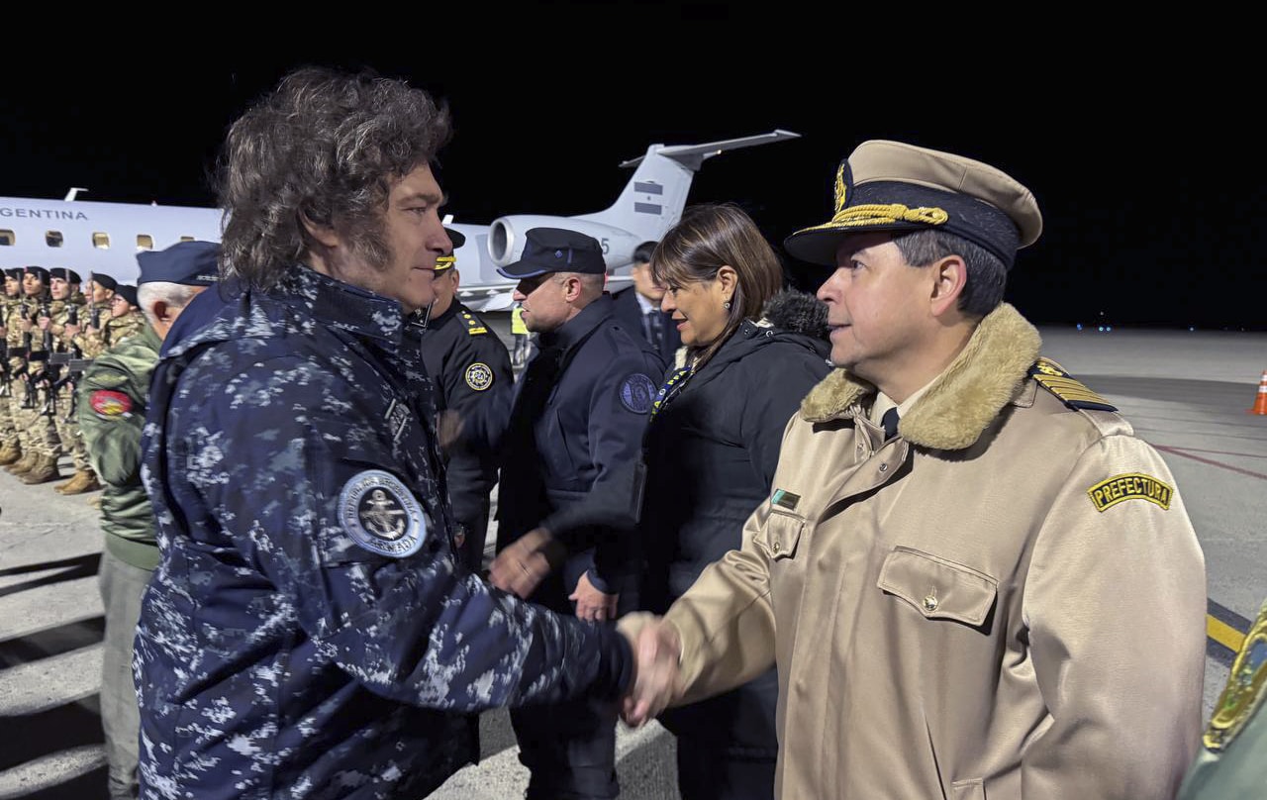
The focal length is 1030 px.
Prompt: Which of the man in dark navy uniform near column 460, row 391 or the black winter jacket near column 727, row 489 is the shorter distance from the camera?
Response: the black winter jacket

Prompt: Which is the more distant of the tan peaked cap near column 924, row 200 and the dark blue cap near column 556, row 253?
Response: the dark blue cap

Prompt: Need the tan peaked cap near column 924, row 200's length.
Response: about 0.30 m

